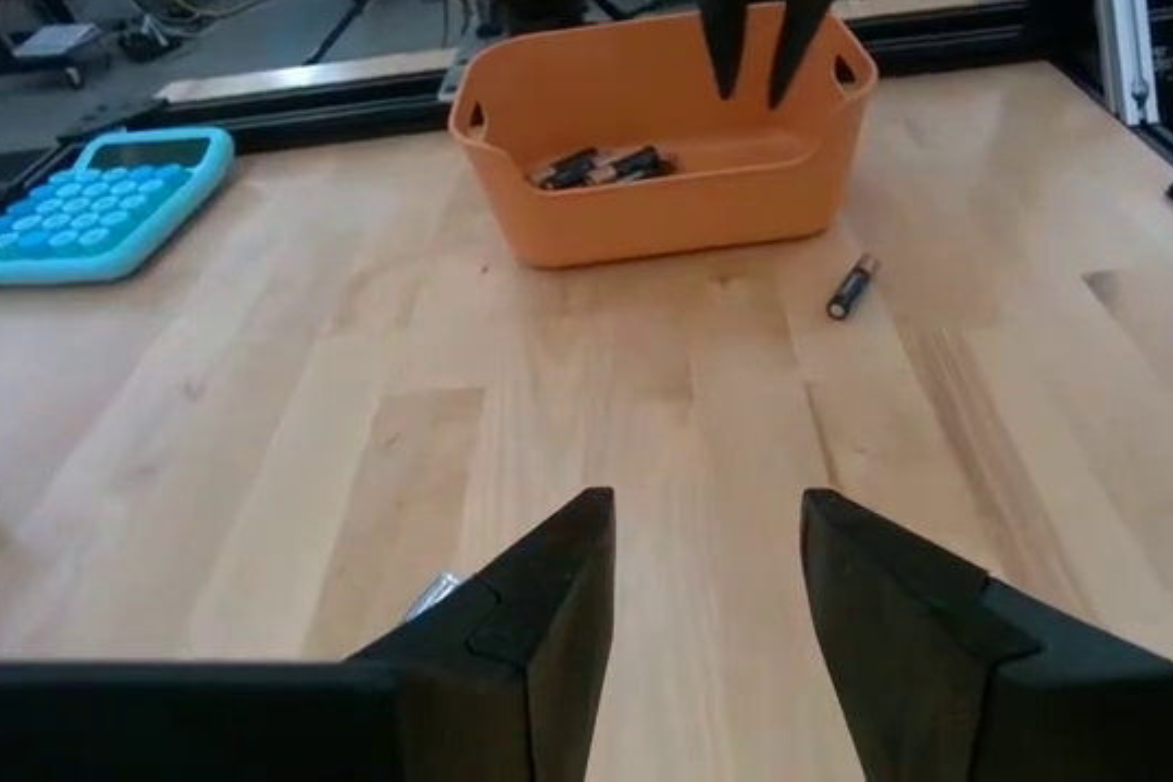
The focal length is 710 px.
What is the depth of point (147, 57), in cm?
355.4
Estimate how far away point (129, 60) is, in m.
3.56
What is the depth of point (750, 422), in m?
0.29
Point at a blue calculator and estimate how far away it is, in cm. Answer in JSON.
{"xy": [79, 232], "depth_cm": 41.1}
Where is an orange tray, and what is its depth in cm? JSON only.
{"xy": [603, 86], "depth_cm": 41.6}
